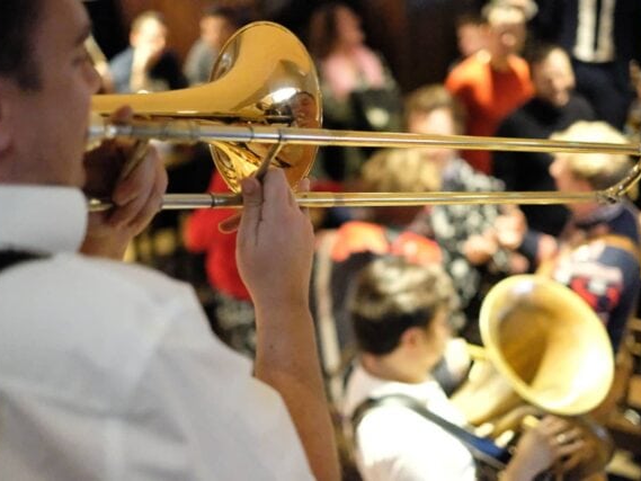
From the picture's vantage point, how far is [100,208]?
862mm

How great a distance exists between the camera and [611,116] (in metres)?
3.20

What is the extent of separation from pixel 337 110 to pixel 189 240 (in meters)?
0.76

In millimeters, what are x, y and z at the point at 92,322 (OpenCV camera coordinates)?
(-140, 51, 580)

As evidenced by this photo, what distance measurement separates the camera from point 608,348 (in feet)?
5.72

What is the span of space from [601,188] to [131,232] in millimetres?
1658

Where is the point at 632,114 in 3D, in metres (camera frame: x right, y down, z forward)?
(1.10, -0.44, 3.31)

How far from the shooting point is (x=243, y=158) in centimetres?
110

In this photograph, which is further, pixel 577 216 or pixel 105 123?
pixel 577 216

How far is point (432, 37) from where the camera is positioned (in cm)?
420

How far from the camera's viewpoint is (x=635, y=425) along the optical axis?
2.29m

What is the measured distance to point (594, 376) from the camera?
5.61 ft

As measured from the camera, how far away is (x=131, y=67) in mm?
3520

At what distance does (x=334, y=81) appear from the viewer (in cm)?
323

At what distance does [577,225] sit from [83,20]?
1754 millimetres

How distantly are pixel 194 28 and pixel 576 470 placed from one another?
3.15m

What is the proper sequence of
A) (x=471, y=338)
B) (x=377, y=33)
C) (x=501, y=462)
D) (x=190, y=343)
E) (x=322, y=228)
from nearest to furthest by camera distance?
(x=190, y=343) → (x=501, y=462) → (x=471, y=338) → (x=322, y=228) → (x=377, y=33)

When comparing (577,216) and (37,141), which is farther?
(577,216)

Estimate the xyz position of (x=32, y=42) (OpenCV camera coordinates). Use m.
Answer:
(-0.19, -0.13, 0.63)

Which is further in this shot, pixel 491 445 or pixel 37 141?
pixel 491 445

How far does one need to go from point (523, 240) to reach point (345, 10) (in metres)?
1.29

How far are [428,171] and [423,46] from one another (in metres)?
1.86

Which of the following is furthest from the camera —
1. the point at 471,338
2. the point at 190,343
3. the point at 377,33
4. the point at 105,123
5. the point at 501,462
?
the point at 377,33
